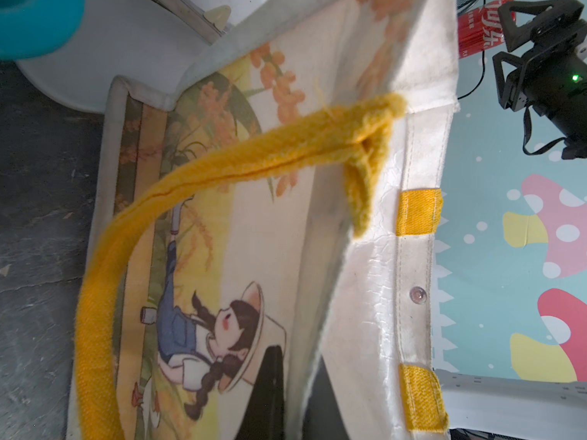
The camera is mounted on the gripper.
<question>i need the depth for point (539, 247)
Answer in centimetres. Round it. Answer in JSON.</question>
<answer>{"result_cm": 53}</answer>
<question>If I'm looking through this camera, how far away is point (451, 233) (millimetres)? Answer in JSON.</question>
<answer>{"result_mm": 621}</answer>
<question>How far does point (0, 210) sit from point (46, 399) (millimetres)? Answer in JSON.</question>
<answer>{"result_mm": 114}</answer>
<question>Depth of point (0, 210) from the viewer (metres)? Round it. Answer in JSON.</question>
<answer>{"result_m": 0.15}</answer>
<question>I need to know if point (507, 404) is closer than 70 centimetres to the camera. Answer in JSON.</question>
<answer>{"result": true}</answer>
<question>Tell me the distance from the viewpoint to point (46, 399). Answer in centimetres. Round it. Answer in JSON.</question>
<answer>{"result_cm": 17}</answer>
